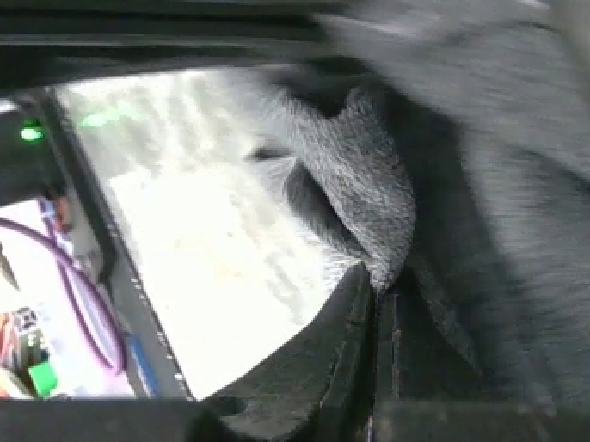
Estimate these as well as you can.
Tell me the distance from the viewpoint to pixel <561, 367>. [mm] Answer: roughly 113mm
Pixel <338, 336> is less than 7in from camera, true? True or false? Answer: true
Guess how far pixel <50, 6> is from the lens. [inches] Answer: roughly 3.5in
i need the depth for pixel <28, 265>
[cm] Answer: roughly 83.5cm
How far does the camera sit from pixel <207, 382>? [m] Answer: roughly 0.377m
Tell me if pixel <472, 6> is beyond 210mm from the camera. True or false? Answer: false
